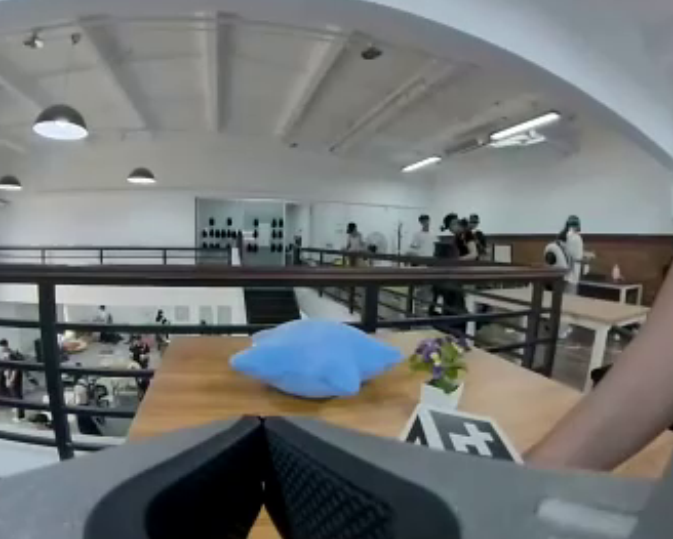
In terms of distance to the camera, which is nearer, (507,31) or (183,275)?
(183,275)

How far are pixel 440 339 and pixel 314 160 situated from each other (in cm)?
608.9

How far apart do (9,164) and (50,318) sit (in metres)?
6.667

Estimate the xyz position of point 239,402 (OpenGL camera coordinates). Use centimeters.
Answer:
(-18.9, -27.4, -57.8)

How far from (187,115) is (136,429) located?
20.025ft

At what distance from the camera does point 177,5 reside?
3.228 ft

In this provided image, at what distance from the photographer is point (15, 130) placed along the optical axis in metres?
3.456

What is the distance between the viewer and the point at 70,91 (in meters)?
3.284

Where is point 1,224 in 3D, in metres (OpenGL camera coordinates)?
(-6.741, 0.945, -3.994)

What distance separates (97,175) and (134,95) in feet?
6.099

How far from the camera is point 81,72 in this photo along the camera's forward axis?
2.981 meters

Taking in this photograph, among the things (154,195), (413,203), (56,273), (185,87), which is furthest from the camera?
(413,203)

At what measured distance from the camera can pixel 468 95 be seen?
4.567 metres

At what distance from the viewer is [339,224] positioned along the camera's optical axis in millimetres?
6429

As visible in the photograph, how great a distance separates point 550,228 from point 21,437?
22.616ft

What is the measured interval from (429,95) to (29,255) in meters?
8.111

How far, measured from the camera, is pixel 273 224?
602.3cm

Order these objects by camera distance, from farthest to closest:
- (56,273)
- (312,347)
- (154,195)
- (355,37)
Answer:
1. (154,195)
2. (355,37)
3. (56,273)
4. (312,347)

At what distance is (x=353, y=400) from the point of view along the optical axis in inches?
25.48

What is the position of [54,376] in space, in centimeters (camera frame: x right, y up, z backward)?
(-106.5, -43.4, -85.1)

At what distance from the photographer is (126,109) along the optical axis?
4257 mm

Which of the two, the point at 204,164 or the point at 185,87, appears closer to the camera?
the point at 185,87

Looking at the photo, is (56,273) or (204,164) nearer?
(56,273)
